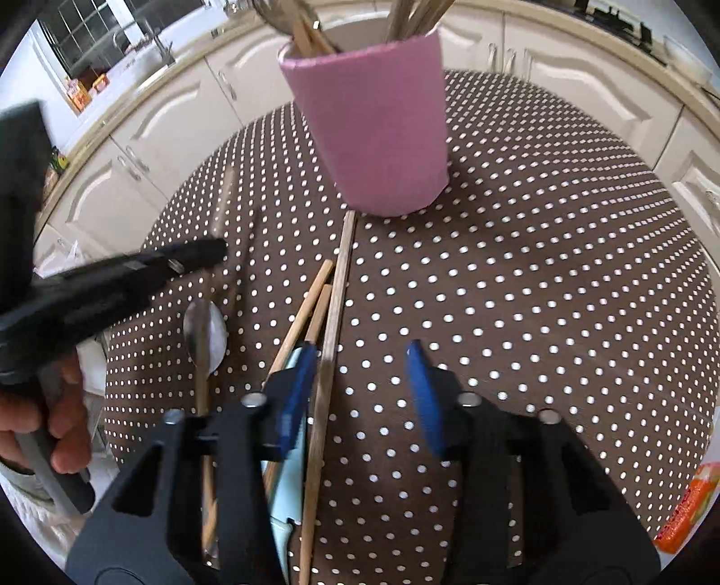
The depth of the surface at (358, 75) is 0.087 m.
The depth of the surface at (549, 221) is 0.147 m.
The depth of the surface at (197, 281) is 0.185 m.
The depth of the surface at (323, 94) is 0.100 m.
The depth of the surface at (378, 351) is 0.137 m.
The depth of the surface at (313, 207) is 0.190 m.
